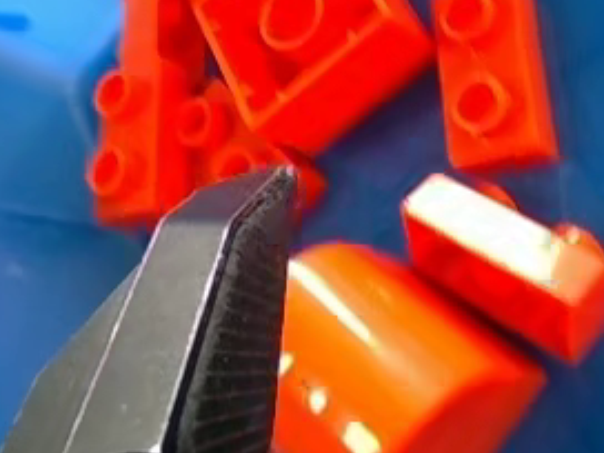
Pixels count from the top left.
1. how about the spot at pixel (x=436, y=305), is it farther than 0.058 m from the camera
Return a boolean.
True
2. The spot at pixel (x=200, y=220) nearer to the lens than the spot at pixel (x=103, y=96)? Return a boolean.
True
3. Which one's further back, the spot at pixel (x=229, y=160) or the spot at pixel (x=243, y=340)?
The spot at pixel (x=229, y=160)
